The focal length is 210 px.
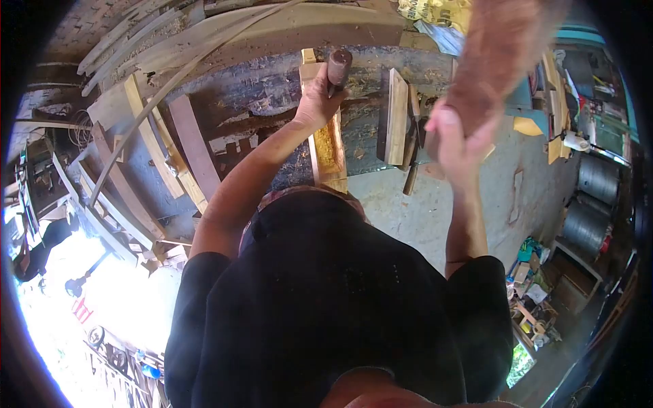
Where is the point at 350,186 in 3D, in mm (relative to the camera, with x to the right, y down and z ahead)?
(148, -115, 1320)

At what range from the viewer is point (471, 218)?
0.246 metres

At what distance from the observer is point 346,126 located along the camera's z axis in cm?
55.9

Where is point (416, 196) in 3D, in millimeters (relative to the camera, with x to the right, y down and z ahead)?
(655, -60, 1437)

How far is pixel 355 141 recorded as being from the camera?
0.576m

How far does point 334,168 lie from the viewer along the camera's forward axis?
1.812ft

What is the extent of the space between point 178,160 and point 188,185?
0.083 metres

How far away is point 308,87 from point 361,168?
0.334 m

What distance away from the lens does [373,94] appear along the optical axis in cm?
56.6

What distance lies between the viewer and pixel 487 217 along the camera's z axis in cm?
170.3

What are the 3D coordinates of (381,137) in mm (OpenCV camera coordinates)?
(162, -197, 580)

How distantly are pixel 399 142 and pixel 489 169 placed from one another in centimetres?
163.1

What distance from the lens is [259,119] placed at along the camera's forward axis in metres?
0.676

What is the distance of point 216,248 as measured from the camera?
0.767ft

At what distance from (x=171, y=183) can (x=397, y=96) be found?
0.713 meters

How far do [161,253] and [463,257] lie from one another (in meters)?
1.820

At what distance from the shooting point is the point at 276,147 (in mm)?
296

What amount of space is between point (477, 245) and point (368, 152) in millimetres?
406
